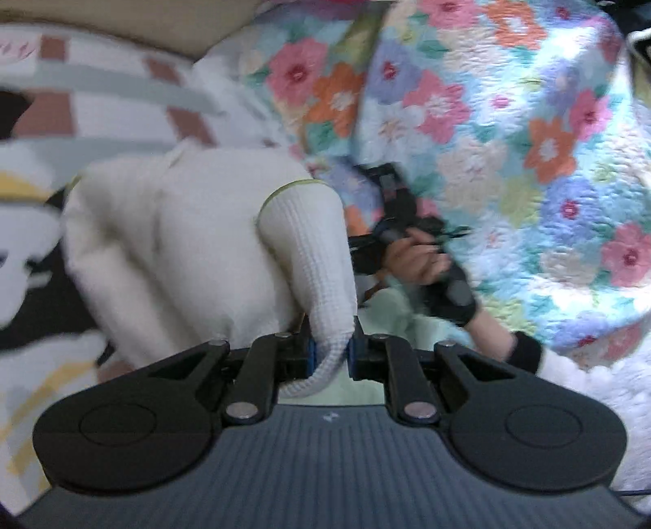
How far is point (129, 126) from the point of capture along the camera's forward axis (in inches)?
9.84

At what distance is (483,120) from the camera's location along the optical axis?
526 mm

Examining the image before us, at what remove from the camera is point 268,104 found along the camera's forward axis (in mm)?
547

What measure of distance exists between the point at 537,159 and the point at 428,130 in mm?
250

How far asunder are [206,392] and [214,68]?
55.7 centimetres

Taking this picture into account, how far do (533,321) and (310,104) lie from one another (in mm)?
685

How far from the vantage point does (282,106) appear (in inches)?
23.02

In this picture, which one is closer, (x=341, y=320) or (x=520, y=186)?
(x=341, y=320)

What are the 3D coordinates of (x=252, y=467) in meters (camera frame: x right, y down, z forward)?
(-0.014, 0.040, 0.045)

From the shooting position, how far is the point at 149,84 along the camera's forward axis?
0.31m

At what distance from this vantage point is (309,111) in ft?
2.06

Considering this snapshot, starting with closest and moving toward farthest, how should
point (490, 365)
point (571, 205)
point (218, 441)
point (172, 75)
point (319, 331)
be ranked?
point (218, 441) → point (490, 365) → point (319, 331) → point (172, 75) → point (571, 205)

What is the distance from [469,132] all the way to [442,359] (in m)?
0.60

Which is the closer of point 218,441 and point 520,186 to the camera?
point 218,441

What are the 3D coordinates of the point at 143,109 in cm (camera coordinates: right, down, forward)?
(-21.9, -17.2, 27.9)

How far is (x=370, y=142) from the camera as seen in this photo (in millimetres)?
622

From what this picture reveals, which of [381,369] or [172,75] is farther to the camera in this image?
[172,75]

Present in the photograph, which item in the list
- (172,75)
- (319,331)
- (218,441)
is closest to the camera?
(218,441)

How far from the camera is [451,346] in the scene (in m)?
0.09

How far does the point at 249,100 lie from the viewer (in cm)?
50.1

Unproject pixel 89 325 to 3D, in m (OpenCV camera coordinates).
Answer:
(-0.154, 0.046, 0.146)

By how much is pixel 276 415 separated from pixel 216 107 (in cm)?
48.3

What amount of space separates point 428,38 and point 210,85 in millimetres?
488
